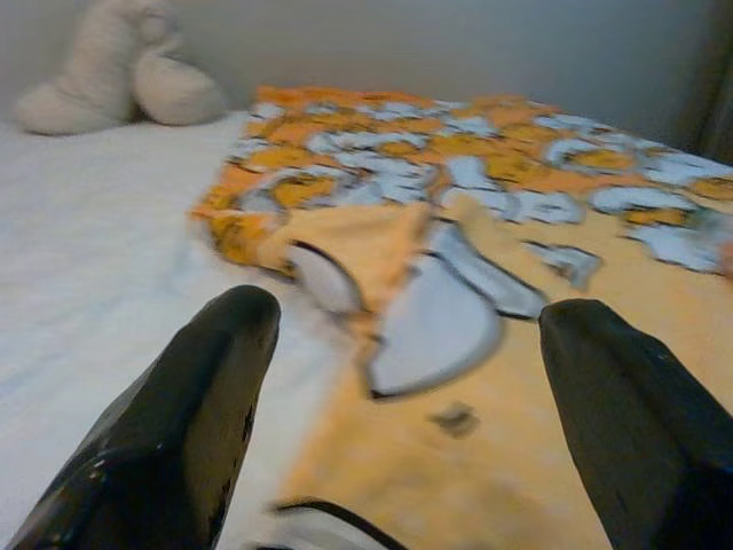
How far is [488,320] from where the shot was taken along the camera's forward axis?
1.074 feet

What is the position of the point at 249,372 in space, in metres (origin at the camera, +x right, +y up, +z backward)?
(-0.022, -0.018, -0.086)

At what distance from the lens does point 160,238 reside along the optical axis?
1.889 feet

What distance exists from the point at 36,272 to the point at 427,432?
0.474m

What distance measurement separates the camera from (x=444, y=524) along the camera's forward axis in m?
0.260

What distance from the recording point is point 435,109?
1.139 meters

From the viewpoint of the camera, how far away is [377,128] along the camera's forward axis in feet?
3.210

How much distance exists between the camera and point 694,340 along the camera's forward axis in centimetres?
36.7

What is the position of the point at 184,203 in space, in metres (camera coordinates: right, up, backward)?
(-0.269, 0.107, -0.678)

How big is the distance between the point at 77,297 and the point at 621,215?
2.001 ft

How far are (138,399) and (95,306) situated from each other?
0.454 metres

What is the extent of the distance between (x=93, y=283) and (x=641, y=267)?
1.827 feet

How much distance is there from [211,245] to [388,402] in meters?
0.348

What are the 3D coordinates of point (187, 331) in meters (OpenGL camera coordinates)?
(-0.032, -0.009, -0.081)

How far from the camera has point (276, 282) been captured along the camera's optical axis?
0.467 metres

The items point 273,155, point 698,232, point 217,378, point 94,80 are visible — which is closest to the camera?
point 217,378

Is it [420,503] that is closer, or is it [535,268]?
[420,503]

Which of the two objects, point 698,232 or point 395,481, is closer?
point 395,481

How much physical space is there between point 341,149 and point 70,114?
662 millimetres

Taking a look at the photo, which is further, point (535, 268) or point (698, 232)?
point (698, 232)

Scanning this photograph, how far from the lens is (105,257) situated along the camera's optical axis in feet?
1.776

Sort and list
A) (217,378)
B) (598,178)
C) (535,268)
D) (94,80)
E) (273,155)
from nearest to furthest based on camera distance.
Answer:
(217,378), (535,268), (598,178), (273,155), (94,80)

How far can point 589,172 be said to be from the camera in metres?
0.719
